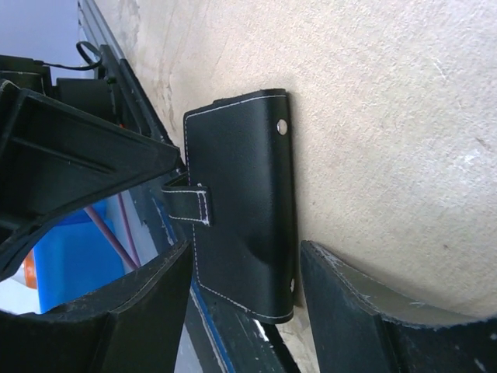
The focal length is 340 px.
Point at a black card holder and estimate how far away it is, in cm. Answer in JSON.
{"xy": [231, 197], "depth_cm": 16.8}
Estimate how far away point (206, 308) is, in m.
0.252
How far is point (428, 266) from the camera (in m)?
0.104
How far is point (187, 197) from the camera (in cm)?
19.2
